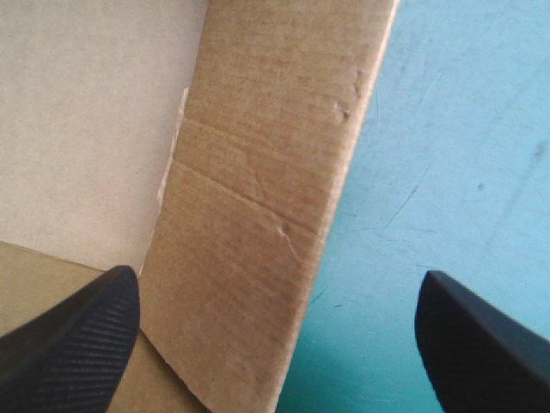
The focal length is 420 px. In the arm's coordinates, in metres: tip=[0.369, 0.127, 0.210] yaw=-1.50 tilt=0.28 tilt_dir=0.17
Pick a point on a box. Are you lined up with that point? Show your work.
Box: pixel (241, 191)
Spot straight below the gripper: (279, 276)
Gap right in the picture ≈ -0.016 m
Gap up in the picture ≈ 0.026 m
Picture right, in the arm's axes = (cos(yaw), sin(yaw)) = (cos(-1.50), sin(-1.50)) = (0.071, -0.997)
Picture up, in the arm's axes = (-sin(yaw), cos(yaw)) = (0.997, 0.071)
Move = gap right * picture right + gap up * picture up = -0.016 * (0.071, -0.997) + 0.026 * (0.997, 0.071) = (0.025, 0.018) m
Goal = tip + move = (0.369, 0.127) + (0.025, 0.018) = (0.394, 0.145) m
Length of the move = sqrt(0.025^2 + 0.018^2) = 0.031 m
Lined up (within 0.02 m)? 0.031 >= 0.02, so no
